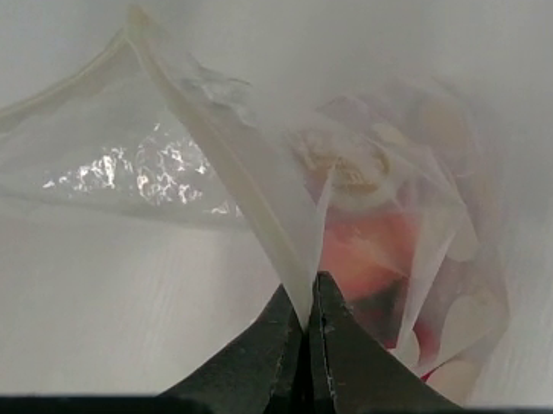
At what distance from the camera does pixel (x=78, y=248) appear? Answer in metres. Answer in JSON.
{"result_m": 0.384}
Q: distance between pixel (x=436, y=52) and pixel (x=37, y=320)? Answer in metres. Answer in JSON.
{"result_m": 0.296}
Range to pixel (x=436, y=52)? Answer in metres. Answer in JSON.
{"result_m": 0.316}
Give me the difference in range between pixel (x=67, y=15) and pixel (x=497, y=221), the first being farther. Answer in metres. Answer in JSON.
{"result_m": 0.099}
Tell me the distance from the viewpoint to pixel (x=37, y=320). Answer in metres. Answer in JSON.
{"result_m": 0.394}
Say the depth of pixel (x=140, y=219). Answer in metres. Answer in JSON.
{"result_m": 0.374}
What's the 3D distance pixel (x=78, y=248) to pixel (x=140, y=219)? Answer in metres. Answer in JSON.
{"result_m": 0.046}
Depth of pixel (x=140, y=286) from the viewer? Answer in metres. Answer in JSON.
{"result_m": 0.375}
